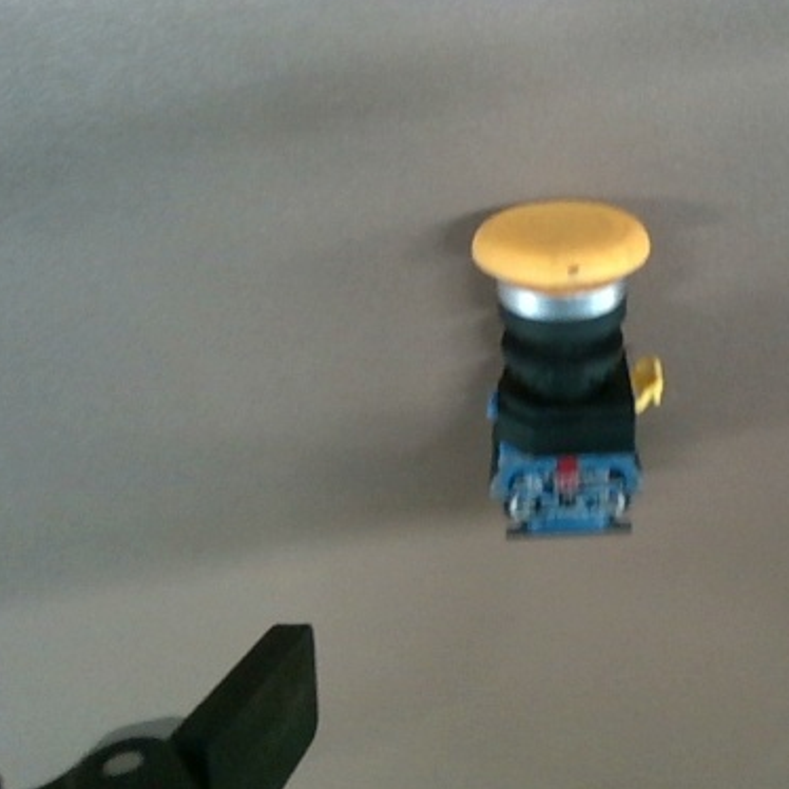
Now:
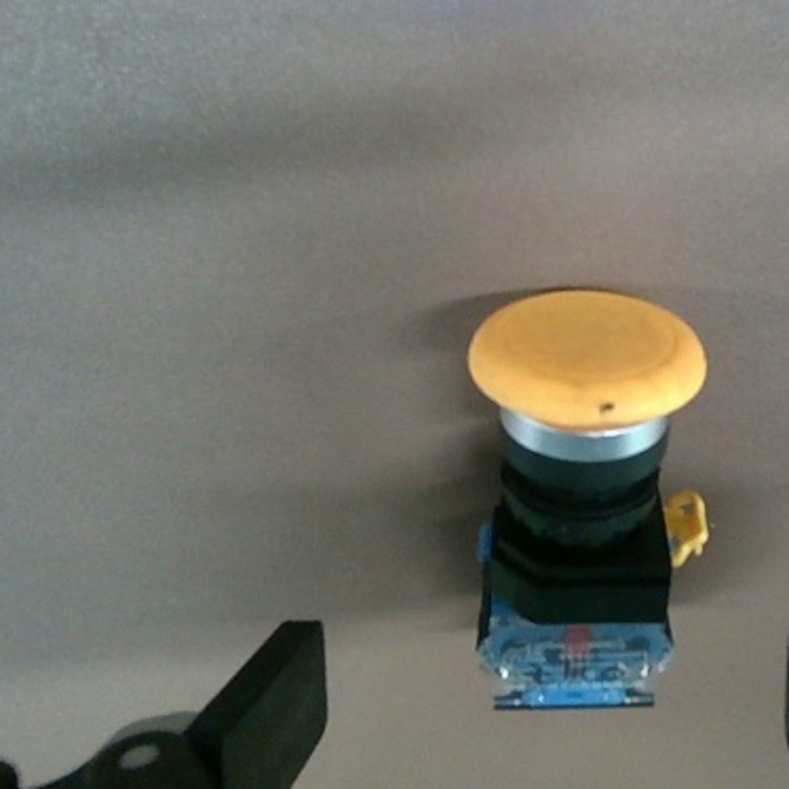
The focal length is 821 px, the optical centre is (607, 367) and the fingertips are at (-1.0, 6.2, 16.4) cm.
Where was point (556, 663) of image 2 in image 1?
[551, 494]
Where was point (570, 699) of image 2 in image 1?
[565, 527]
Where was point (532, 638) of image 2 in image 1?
[532, 470]
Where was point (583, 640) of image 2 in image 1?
[571, 471]
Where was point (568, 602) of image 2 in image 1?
[557, 437]
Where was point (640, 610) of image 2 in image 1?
[614, 442]
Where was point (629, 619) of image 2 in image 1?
[606, 449]
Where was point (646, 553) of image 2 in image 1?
[616, 397]
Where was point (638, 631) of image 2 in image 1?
[614, 462]
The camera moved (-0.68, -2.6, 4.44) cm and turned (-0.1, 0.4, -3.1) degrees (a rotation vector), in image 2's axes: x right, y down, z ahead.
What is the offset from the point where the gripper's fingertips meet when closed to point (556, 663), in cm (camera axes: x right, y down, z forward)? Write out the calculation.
Match in image 1: (551, 494)
Lens distortion: small
With the camera's turn undone = (551, 494) rotated by (0.1, -0.4, 3.1) degrees = (539, 489)
Shift in y = 489 − 663 = -174 px
Pixels from centre = 489 − 367 = 122 px
Depth = (focal length × move down − pixels from centre × move ahead) / shift = (821 × (-2.6) − 122 × 4.44) / (-174) = (-2134.6 − 541.68) / (-174) = -2676.28 / (-174) = 15.4 cm
Right of the camera = (x − centre x) × depth / focal length = (556 − 607) × 15.4 / 821 = -1.0 cm
Down from the camera = (y − centre y) × depth / focal length = (663 − 367) × 15.4 / 821 = 5.6 cm
Offset = (right, down, depth) − fingertips = (-1.0, 5.6, 15.4) − (-1.0, 6.2, 16.4) = (0.0, -0.6, -1.0) cm
Between the fingers? yes
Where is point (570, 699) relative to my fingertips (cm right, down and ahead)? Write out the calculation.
Match in image 1: (565, 527)
Lens distortion: small
With the camera's turn undone = (565, 527) rotated by (0.1, -0.4, 3.1) degrees = (551, 523)
Shift in y = 523 − 699 = -176 px
Pixels from centre = 523 − 367 = 156 px
Depth = (focal length × move down − pixels from centre × move ahead) / shift = (821 × (-2.6) − 156 × 4.44) / (-176) = (-2134.6 − 692.64) / (-176) = -2827.24 / (-176) = 16.1 cm
Right of the camera = (x − centre x) × depth / focal length = (570 − 607) × 16.1 / 821 = -0.7 cm
Down from the camera = (y − centre y) × depth / focal length = (699 − 367) × 16.1 / 821 = 6.5 cm
Offset = (right, down, depth) − fingertips = (-0.7, 6.5, 16.1) − (-1.0, 6.2, 16.4) = (0.3, 0.3, -0.3) cm
Between the fingers? yes
